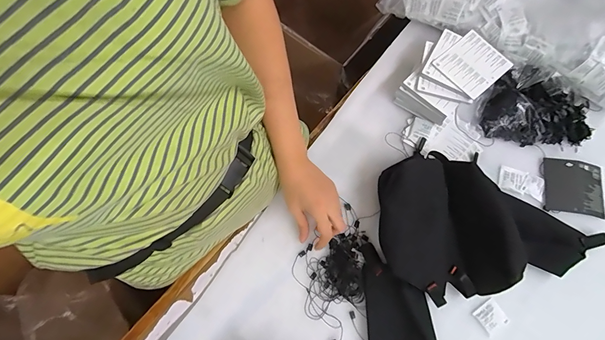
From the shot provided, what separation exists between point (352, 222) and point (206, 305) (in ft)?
0.816

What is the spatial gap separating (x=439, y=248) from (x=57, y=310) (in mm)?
901

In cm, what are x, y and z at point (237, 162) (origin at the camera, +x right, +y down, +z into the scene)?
(-7.3, -0.8, 38.2)

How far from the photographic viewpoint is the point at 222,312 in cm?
49.0

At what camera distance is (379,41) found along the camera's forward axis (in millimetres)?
858

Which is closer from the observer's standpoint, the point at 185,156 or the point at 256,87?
the point at 185,156

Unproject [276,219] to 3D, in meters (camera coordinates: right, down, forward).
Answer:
(-0.041, 0.077, 0.526)

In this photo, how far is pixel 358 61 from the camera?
89.5 centimetres

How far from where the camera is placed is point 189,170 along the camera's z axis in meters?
0.302

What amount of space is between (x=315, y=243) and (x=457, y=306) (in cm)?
23.0

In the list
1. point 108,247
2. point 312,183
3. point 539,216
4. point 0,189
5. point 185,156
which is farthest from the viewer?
point 539,216

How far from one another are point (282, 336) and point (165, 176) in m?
0.320

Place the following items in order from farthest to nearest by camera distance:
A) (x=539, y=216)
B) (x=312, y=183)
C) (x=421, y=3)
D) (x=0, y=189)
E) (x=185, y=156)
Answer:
(x=421, y=3), (x=539, y=216), (x=312, y=183), (x=185, y=156), (x=0, y=189)

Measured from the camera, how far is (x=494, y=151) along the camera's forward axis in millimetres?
575

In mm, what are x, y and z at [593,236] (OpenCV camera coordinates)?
(450, 103, 519)

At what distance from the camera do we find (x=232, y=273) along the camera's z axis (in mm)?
509

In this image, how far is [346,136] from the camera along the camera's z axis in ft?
1.900

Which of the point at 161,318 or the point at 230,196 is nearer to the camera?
the point at 230,196

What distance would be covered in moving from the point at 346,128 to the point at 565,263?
391 millimetres

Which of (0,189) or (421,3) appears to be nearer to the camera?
(0,189)

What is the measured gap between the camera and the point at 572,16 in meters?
0.590

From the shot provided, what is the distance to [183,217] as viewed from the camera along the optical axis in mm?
339

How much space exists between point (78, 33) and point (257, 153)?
25.3 centimetres
